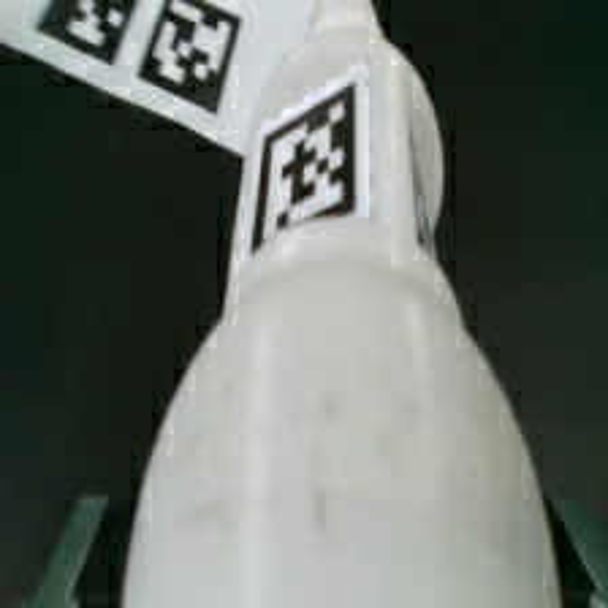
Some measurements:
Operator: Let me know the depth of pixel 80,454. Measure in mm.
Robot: 184 mm.
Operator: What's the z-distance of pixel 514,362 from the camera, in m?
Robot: 0.221 m.
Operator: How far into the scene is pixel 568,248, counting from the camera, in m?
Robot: 0.247 m.
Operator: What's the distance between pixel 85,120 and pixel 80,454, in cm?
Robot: 10.8 cm.
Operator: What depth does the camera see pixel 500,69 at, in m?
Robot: 0.285 m.
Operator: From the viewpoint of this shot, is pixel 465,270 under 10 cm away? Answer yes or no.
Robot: No.
